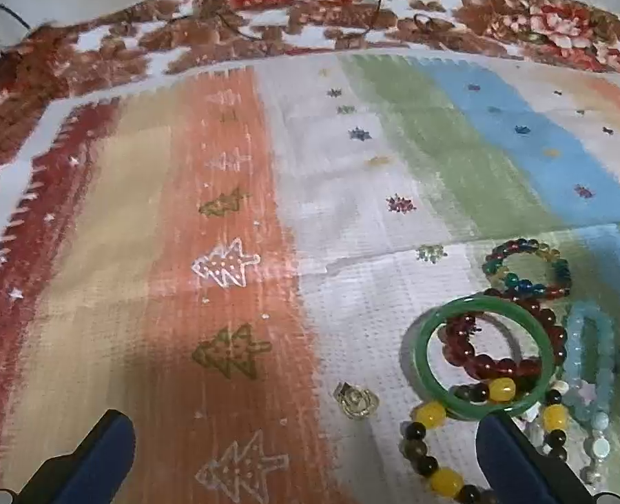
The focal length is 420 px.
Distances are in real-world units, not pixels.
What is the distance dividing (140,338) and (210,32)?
0.635 meters

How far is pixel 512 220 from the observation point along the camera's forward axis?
0.304 m

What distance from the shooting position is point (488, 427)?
3.83 inches

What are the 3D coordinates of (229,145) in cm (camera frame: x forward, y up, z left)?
(39.2, 10.3, 7.6)

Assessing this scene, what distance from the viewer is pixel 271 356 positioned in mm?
220

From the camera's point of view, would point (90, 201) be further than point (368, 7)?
No

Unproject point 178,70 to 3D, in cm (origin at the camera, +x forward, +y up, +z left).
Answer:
(57.9, 27.8, 19.6)

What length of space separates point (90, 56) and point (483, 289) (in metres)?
0.757

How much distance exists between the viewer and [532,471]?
2.83 inches

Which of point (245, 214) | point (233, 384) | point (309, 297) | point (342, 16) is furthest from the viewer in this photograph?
point (342, 16)

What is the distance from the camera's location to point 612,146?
40.6cm

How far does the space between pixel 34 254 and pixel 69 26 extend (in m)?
0.791

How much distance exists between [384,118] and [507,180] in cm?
14.8

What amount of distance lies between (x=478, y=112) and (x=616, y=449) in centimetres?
38.9

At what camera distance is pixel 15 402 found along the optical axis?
19.4cm

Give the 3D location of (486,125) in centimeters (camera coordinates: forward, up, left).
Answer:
(42.6, 14.4, -19.3)

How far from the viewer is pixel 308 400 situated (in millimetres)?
199

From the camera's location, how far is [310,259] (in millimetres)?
275

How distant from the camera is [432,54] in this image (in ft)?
1.980

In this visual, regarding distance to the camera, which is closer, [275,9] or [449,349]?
[449,349]

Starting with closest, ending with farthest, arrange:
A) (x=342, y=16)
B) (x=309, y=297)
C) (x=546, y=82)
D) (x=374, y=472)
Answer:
(x=374, y=472) < (x=309, y=297) < (x=546, y=82) < (x=342, y=16)

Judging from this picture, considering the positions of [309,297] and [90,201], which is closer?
[309,297]

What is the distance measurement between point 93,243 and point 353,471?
25.2 centimetres
